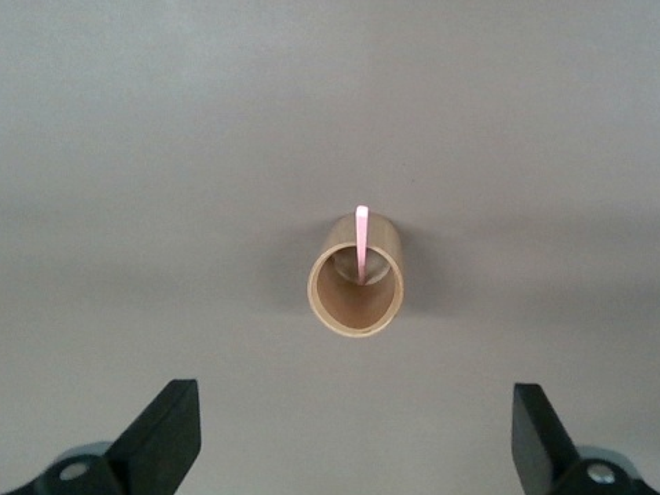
Query: From the jaws, how far left or right is the holder at (350,277) in m?
Result: 0.033 to the left
Query: How far from the tips of my gripper is the chopstick at (361,230) in m? Digits only.
Result: 0.314
Query: What's the remaining forward stroke to the holder at (350,277) in m? Digits only.
Result: 0.384
